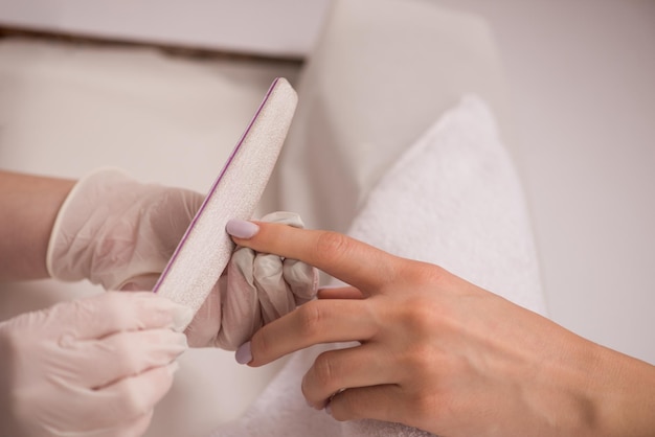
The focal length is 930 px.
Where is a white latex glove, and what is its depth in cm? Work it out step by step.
Location: (149, 238)
Edges: (61, 211), (295, 305)
Apparent span = sqrt((295 - 61)**2 + (305 - 211)**2) = 252 px
Actual span ~ 14.2 cm
Depth = focal length * actual span / apparent span = 930 * 14.2 / 252 = 52.4 cm
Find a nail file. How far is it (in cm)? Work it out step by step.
Location: (228, 201)
Edges: (176, 301), (289, 86)
Apparent span = sqrt((289 - 176)**2 + (301 - 86)**2) = 243 px
Actual span ~ 11.9 cm
Depth = focal length * actual span / apparent span = 930 * 11.9 / 243 = 45.5 cm
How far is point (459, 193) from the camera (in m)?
0.597
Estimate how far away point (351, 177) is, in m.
0.641
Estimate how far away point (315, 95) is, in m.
0.697
